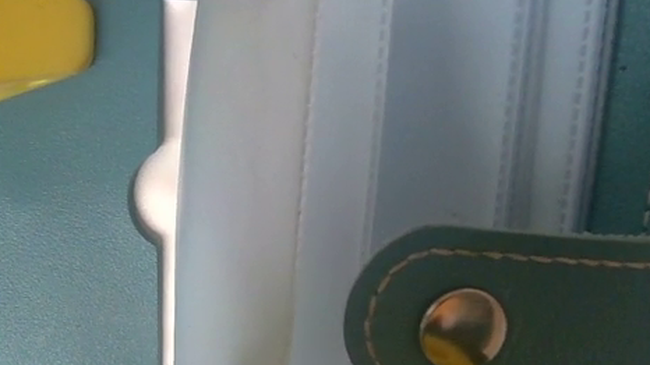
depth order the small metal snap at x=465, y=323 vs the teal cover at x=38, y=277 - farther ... teal cover
